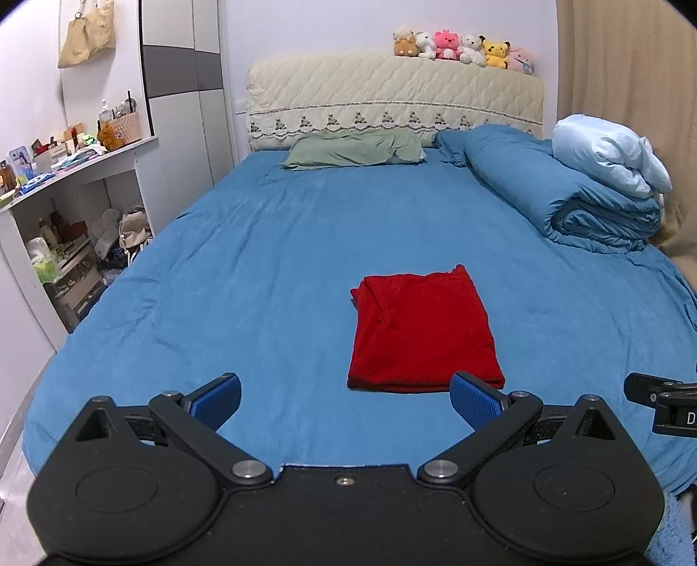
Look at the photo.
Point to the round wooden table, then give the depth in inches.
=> I can't spot any round wooden table.
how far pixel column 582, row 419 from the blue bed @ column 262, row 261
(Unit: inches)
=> 27.4 in
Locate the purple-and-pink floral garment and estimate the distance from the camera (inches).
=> No purple-and-pink floral garment in view, so I can't say.
